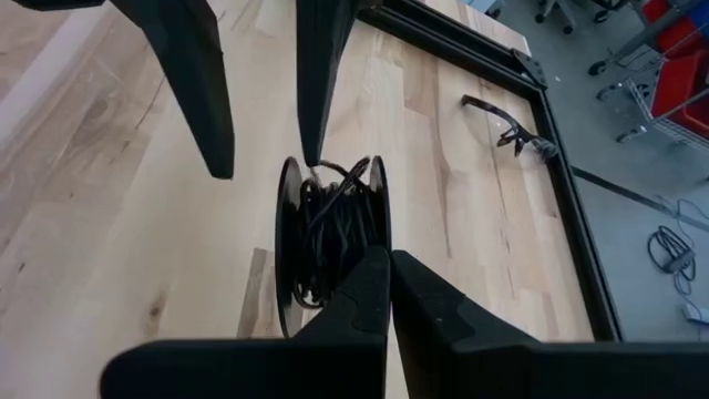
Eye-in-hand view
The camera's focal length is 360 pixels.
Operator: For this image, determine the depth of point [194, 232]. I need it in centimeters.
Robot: Approximately 24.6 cm
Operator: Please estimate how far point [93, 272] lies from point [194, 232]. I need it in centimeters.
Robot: Approximately 6.0 cm
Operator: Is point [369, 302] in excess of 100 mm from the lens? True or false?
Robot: False
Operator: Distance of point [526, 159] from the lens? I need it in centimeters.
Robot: Approximately 46.8 cm
